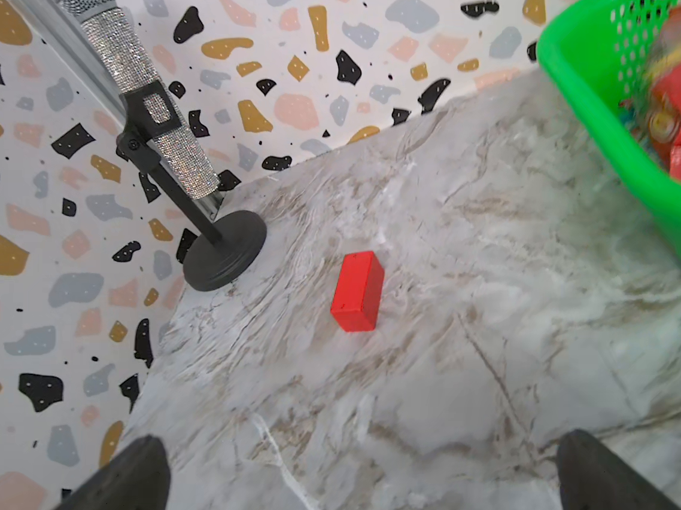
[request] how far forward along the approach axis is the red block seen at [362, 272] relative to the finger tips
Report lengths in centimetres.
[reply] 21.7 cm
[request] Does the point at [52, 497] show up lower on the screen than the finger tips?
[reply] yes
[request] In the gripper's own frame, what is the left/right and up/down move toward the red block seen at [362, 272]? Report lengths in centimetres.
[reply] 0.1 cm to the right, 9.4 cm down
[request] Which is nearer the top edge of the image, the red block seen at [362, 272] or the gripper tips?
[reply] the red block seen at [362, 272]
